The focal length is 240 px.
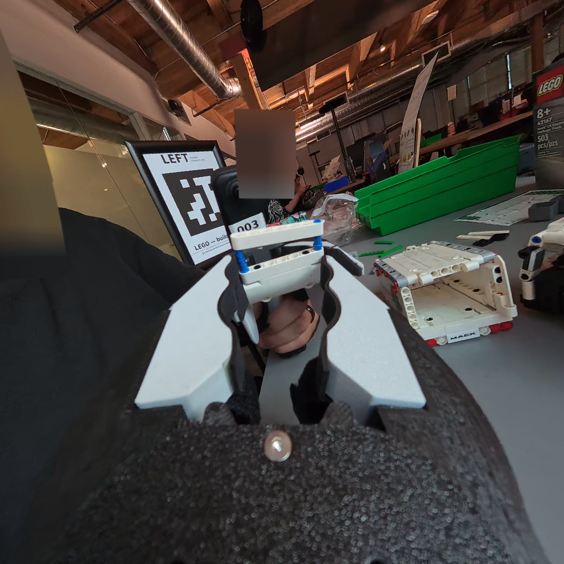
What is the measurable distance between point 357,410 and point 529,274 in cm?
20.5

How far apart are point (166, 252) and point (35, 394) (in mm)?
2684

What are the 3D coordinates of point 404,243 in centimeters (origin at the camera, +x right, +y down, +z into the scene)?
(23.5, -7.5, 45.5)

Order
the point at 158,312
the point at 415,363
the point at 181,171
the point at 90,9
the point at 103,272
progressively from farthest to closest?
the point at 90,9 → the point at 181,171 → the point at 158,312 → the point at 103,272 → the point at 415,363

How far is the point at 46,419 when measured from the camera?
0.17m

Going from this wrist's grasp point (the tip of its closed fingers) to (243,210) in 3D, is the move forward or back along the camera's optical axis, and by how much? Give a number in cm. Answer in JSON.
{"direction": "forward", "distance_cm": 9.3}

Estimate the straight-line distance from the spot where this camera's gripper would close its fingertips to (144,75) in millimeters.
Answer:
4512

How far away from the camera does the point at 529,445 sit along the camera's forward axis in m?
0.12

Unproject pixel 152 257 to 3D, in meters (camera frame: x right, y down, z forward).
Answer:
(-0.204, -0.039, 0.373)

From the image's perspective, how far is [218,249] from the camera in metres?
0.63

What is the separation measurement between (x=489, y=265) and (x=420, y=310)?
0.07 meters

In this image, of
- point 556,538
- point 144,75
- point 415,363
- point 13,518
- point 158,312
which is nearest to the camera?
point 415,363

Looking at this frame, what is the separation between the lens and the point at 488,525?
1.67 inches

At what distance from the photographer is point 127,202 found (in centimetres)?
229.2

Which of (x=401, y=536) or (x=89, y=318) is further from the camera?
(x=89, y=318)

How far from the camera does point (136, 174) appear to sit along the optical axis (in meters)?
2.52

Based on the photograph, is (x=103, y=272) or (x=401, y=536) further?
(x=103, y=272)

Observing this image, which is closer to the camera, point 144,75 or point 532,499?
point 532,499

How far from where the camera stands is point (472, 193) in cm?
48.8

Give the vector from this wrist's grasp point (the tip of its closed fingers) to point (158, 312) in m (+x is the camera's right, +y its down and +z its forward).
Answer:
(-0.163, 0.055, 0.160)

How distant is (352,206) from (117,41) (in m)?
3.96

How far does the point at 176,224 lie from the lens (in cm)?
55.0

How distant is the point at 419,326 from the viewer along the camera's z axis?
8.22 inches

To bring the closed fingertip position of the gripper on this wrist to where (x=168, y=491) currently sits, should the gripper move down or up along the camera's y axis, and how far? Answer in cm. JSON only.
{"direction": "down", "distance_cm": 5.3}

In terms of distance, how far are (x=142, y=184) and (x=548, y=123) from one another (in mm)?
3024

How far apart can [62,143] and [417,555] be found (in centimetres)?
316.6

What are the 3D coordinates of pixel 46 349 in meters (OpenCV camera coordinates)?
(-0.197, 0.056, 0.199)
